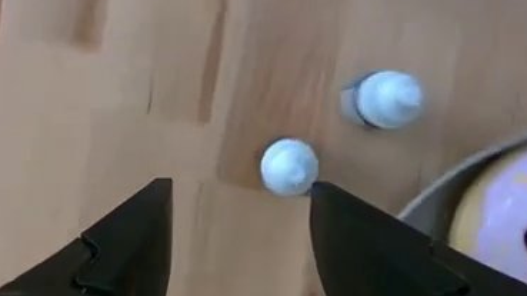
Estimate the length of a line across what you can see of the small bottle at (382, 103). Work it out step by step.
Actual size ≈ 1.7 cm
Edge pixels: (382, 70), (382, 127)
Size in the image = 127 − 70 = 57 px
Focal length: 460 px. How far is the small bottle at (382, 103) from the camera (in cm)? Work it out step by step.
Depth = focal length × actual size / size in the image = 460 × 1.7 / 57 = 13.7 cm
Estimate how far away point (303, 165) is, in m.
0.135
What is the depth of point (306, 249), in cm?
17.4
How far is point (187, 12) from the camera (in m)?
0.179
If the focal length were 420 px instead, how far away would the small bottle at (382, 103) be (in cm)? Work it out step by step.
Depth = focal length × actual size / size in the image = 420 × 1.7 / 57 = 12.5 cm
